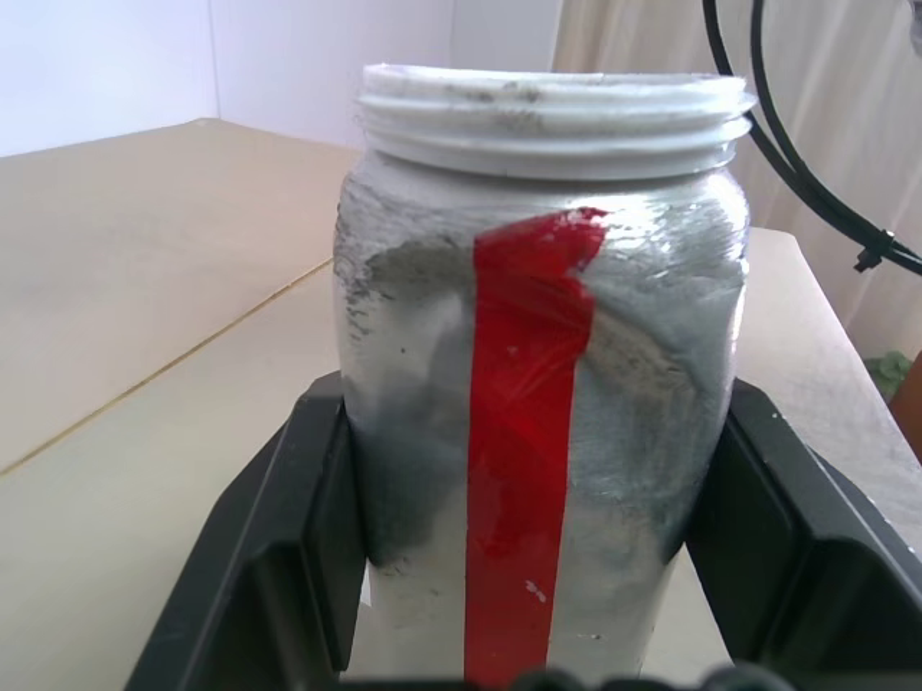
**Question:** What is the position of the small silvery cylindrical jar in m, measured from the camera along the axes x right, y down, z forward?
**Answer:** (0.008, -0.009, 0.056)

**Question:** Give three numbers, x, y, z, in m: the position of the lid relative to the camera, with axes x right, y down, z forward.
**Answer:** (0.008, -0.021, 0.054)

